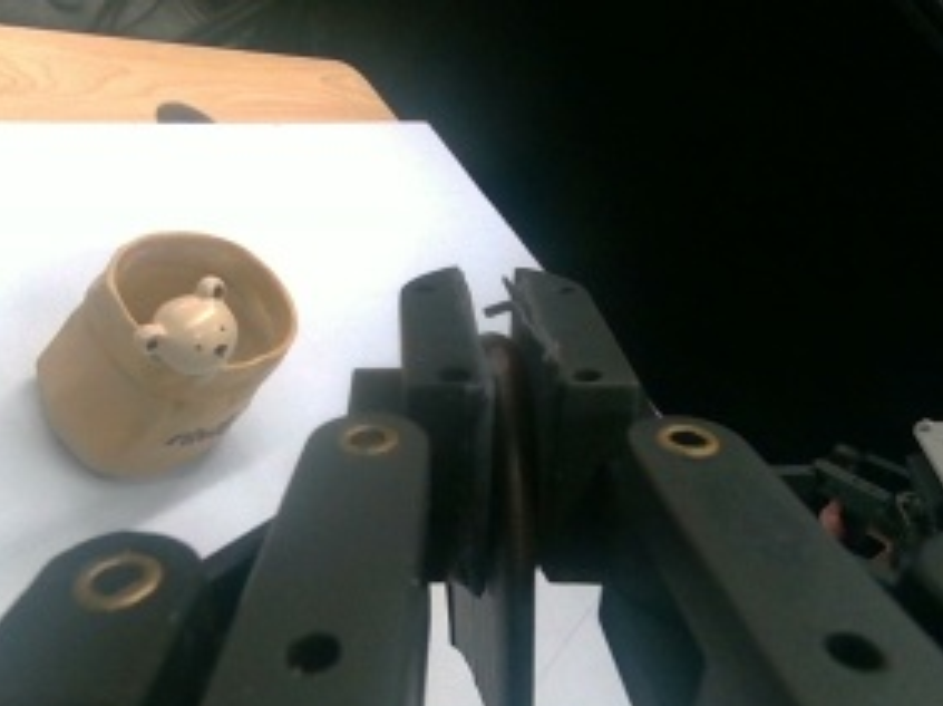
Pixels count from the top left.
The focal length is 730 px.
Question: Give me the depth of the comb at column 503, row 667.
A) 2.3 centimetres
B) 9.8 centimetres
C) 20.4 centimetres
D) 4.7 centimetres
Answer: B)

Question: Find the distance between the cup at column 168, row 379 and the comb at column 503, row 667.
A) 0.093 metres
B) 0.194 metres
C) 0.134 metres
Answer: B)

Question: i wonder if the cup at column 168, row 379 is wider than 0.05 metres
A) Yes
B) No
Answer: A)

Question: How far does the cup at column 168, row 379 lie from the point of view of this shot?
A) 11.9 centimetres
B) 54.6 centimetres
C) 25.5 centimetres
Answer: C)

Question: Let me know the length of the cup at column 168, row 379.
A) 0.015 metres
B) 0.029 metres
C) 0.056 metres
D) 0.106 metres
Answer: D)

